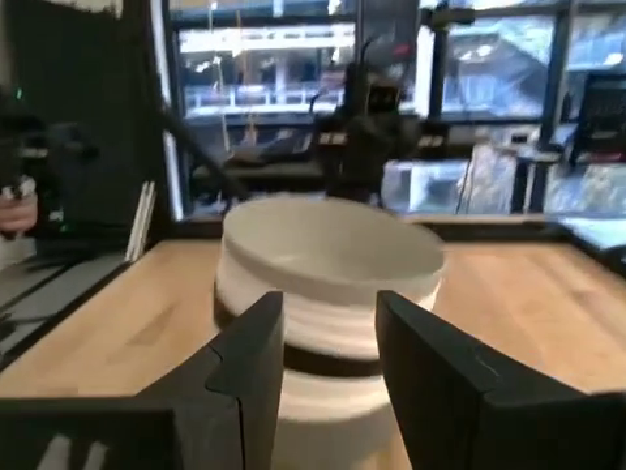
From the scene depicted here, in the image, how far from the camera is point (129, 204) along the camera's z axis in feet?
2.820

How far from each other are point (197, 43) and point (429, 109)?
2.895 meters

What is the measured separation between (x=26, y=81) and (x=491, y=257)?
3325mm

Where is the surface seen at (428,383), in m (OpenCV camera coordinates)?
(0.020, 0.026, 0.074)

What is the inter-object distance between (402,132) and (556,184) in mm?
3547

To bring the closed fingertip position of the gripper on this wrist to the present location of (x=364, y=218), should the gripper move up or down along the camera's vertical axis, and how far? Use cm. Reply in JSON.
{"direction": "up", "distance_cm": 3.3}

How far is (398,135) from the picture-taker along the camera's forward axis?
572mm

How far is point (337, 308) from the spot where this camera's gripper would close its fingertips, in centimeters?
13.1

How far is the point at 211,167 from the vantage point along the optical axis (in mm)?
755

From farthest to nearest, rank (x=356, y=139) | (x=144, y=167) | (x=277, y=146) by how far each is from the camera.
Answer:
(x=277, y=146) > (x=144, y=167) > (x=356, y=139)

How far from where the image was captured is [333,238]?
14.62 inches

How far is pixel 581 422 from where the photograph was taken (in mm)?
42

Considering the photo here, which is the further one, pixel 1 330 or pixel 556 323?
pixel 556 323

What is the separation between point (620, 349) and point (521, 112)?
4.018 m

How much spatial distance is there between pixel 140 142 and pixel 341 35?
11.039 feet

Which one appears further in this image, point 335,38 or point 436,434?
point 335,38

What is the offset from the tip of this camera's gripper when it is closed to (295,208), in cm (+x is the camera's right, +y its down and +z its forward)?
(-2.1, -4.1, 25.3)

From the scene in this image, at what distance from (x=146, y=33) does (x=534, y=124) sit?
4.047 meters

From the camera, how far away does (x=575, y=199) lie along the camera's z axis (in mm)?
3648

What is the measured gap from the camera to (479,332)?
47.9cm

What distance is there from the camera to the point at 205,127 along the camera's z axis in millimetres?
3936

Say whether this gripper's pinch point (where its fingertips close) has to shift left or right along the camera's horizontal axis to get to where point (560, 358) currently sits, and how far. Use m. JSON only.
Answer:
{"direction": "right", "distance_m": 0.242}

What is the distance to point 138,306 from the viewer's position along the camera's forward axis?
0.536 meters

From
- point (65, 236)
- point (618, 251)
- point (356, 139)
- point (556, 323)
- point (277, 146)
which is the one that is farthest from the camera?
point (277, 146)

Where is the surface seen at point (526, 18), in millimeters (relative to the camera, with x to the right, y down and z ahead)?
(1835, -1864, 3706)

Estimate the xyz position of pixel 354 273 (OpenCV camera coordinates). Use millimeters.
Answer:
(34, 33, 362)

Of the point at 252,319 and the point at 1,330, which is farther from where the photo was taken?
the point at 1,330
